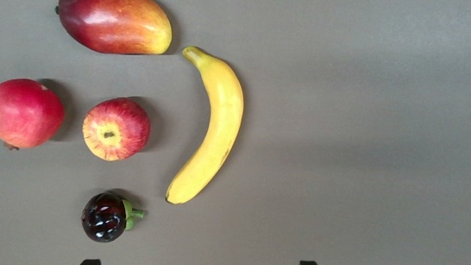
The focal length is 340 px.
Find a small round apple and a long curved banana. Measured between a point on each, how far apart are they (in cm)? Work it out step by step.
Small round apple: pixel (116, 127), depth ≈ 36.0 cm
Long curved banana: pixel (222, 87), depth ≈ 36.6 cm
Gap in the image plane ≈ 12.3 cm
Depth gap = 36.6 - 36.0 = 0.6 cm
Straight-line distance = √(gap in the image plane² + depth gap²) = √(12.3² + 0.6²) = 12.3 cm
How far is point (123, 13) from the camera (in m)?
0.333
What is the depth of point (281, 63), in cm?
38.8
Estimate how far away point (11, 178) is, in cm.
45.7
